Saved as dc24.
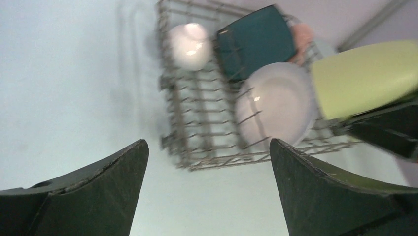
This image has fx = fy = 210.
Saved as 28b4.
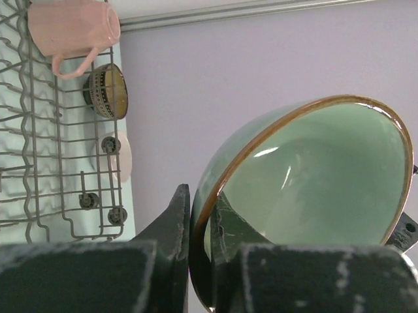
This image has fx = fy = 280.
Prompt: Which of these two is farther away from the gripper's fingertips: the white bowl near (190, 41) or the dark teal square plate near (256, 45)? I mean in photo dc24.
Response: The dark teal square plate.

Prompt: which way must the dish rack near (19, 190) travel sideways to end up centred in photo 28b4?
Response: Right.

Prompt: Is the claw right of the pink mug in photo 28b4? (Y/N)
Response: Y.

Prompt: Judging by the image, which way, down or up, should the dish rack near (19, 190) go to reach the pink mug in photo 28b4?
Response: Up.

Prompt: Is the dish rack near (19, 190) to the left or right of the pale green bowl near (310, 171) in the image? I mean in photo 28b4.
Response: Left.

